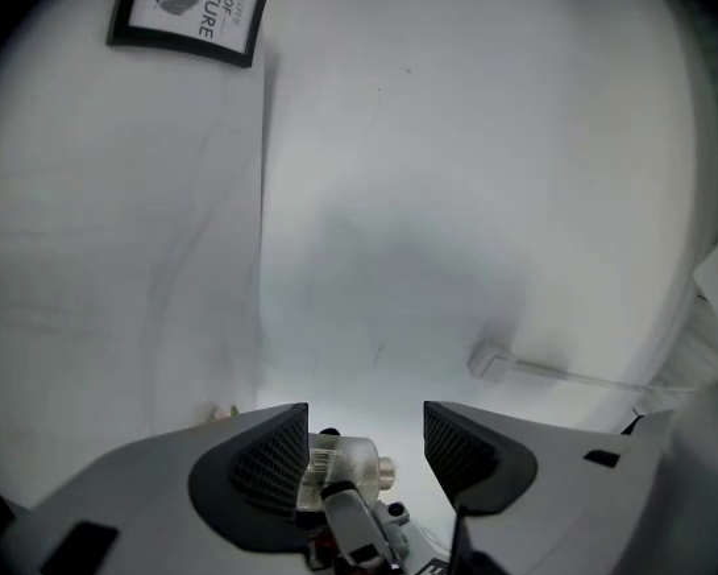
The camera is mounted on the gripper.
<question>Distance of the surface at (514, 148) from the lens? Use a full sentence.</question>
<answer>Looking through the camera, the surface at (514, 148) is about 0.269 m away.</answer>
<question>Distance of the surface at (436, 372) from the lens? Use a full sentence.</question>
<answer>The surface at (436, 372) is at a depth of 0.441 m.</answer>
<question>Does the camera see the surface at (349, 151) from a shorter distance than the surface at (262, 376)? Reply YES or NO.</question>
<answer>YES</answer>
<question>Please give distance of the surface at (436, 372) from the surface at (349, 389). Use a full sentence.</question>
<answer>The actual distance between the surface at (436, 372) and the surface at (349, 389) is close to 0.237 m.</answer>
<question>Compare the surface at (385, 203) with the surface at (349, 389): which one is closer to the camera? Use a full sentence.</question>
<answer>Comparing the surface at (385, 203) and the surface at (349, 389), the smaller distance from the camera belongs to the surface at (385, 203).</answer>
<question>Can you tell how far the surface at (506, 319) is from the camera? Use a full sentence.</question>
<answer>The distance between the lens and the surface at (506, 319) is 0.371 m.</answer>
<question>How far apart, point to point, are the surface at (349, 151) and the surface at (262, 376)? Use a full sentence.</question>
<answer>The direct distance between the surface at (349, 151) and the surface at (262, 376) works out to 0.614 m.</answer>
<question>Between the surface at (514, 148) and the surface at (506, 319), how far is it? Use a full sentence.</question>
<answer>Between the surface at (506, 319) and the surface at (514, 148), the distance is 0.354 m.</answer>
